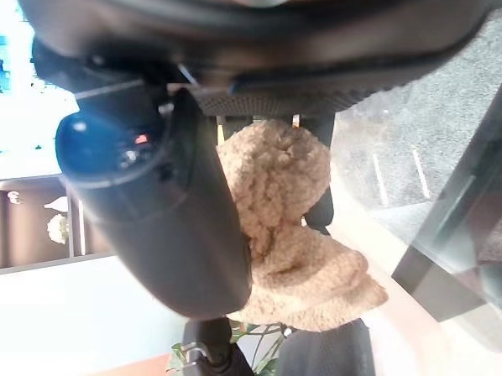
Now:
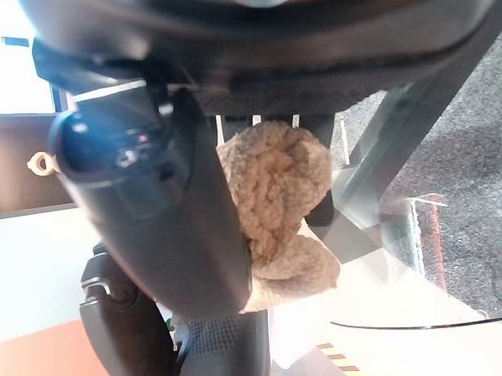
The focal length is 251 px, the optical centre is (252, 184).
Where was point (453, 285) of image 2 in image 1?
out of view
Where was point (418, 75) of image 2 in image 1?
on the gripper
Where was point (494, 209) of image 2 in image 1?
out of view
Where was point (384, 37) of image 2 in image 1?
on the gripper
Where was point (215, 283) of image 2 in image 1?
on the gripper
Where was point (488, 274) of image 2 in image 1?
out of view
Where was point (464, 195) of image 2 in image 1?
out of view
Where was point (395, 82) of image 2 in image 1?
on the gripper
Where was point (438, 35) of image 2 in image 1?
on the gripper
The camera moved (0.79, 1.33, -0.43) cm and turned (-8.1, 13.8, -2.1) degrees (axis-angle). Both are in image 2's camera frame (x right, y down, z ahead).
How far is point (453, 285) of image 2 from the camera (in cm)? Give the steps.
In image 1: out of view, so can't triangulate
Depth ~ 58.1 cm
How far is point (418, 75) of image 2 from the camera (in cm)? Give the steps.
In image 1: it moves with the camera, so can't triangulate
Depth ~ 5.8 cm
